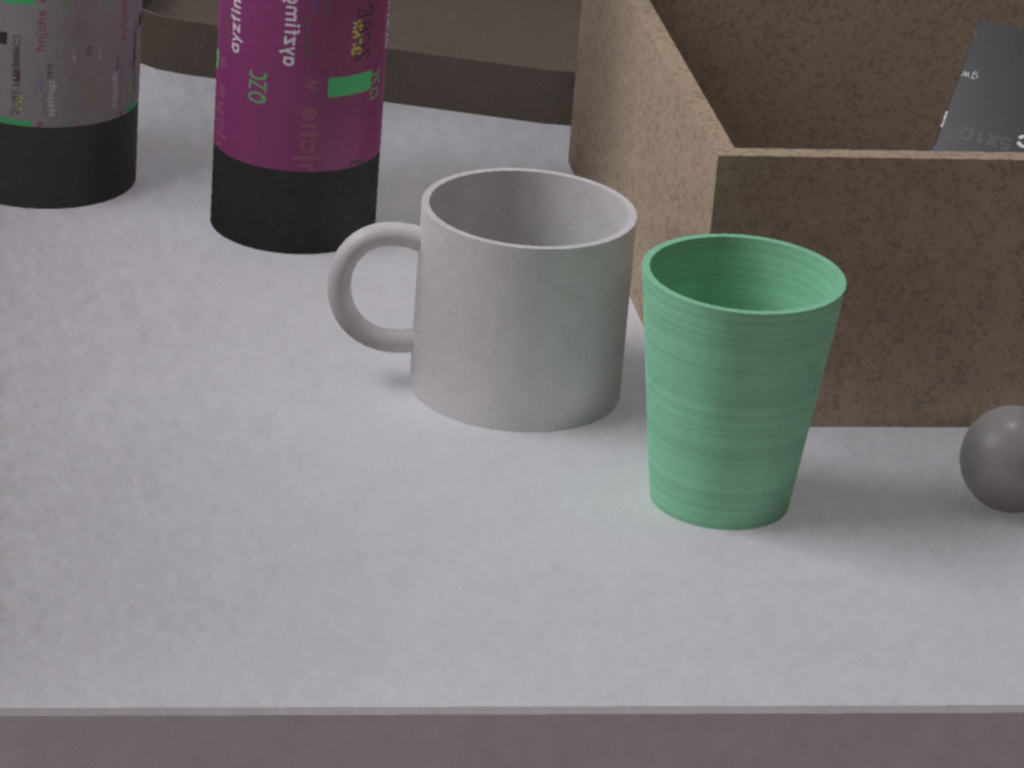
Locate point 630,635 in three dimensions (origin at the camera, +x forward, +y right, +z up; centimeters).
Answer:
(131.6, 4.3, -9.2)

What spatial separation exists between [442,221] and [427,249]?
0.052 feet

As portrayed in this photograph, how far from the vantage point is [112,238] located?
5.319ft

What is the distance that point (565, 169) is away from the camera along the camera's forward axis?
1.743 meters

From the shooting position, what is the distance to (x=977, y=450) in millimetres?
1415

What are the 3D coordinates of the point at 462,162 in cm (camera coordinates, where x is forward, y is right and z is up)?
(174.1, -2.4, 10.7)

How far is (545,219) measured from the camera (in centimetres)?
151.9

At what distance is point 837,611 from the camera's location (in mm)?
1345

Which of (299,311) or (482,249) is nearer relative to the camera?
(482,249)

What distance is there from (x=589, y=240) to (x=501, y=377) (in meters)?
0.088

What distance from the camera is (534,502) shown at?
1410 millimetres

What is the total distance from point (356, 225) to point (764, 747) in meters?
0.434

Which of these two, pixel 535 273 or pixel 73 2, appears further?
pixel 73 2

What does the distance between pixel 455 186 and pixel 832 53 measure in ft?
1.017

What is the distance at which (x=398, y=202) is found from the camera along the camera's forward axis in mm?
1687

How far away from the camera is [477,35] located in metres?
1.904

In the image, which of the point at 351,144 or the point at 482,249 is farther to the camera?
the point at 351,144
